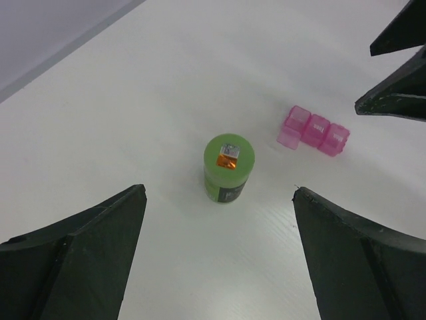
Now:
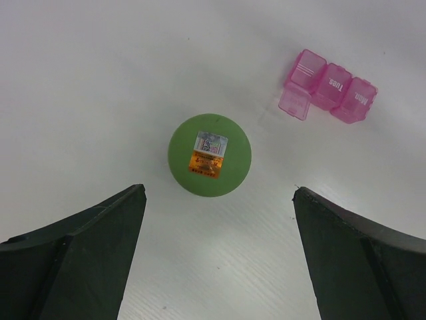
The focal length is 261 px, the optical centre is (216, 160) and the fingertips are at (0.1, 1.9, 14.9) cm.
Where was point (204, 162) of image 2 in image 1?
[226, 160]
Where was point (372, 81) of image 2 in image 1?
[345, 125]
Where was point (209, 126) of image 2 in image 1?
[229, 140]
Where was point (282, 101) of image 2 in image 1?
[279, 137]
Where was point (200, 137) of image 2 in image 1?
[223, 146]
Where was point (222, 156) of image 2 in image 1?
[237, 157]
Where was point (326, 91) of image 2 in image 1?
[312, 132]
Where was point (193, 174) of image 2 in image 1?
[219, 167]
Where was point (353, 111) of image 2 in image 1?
[333, 146]
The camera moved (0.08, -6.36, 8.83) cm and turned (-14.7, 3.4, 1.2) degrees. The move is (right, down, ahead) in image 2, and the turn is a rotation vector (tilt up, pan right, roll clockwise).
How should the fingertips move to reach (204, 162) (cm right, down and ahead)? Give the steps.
Same point in image 1: (226, 160)
Lens distortion: small
Corrected for the turn = (226, 160) rotated by (14.7, -3.4, -1.2) degrees = (210, 91)
Shift in y = 91 − 162 = -71 px
Pixels from centre = 91 − 160 = -69 px
Depth = (focal length × move down − pixels from centre × move ahead) ÷ shift = (261 × (-6.36) − (-69) × 8.83) ÷ (-71) = (-1659.96 − (-609.27)) ÷ (-71) = -1050.69 ÷ (-71) = 14.8 cm
Right of the camera = (x − centre x) × depth ÷ focal length = (204 − 216) × 14.8 ÷ 261 = -0.7 cm
Down from the camera = (y − centre y) × depth ÷ focal length = (162 − 160) × 14.8 ÷ 261 = 0.1 cm
From the fingertips = (right, down, depth) − fingertips = (-0.7, 0.1, 14.8) − (0.1, 1.9, 14.9) = (-0.8, -1.8, -0.1) cm
Between the fingers? maybe
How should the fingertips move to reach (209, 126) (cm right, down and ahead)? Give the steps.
Same point in image 1: (229, 140)
Lens distortion: small
Corrected for the turn = (229, 140) rotated by (14.7, -3.4, -1.2) degrees = (213, 70)
Shift in y = 70 − 126 = -56 px
Pixels from centre = 70 − 160 = -90 px
Depth = (focal length × move down − pixels from centre × move ahead) ÷ shift = (261 × (-6.36) − (-90) × 8.83) ÷ (-56) = (-1659.96 − (-794.7)) ÷ (-56) = -865.26 ÷ (-56) = 15.5 cm
Right of the camera = (x − centre x) × depth ÷ focal length = (209 − 216) × 15.5 ÷ 261 = -0.4 cm
Down from the camera = (y − centre y) × depth ÷ focal length = (126 − 160) × 15.5 ÷ 261 = -2.0 cm
From the fingertips = (right, down, depth) − fingertips = (-0.4, -2.0, 15.5) − (0.1, 1.9, 14.9) = (-0.5, -3.9, 0.6) cm
Between the fingers? no
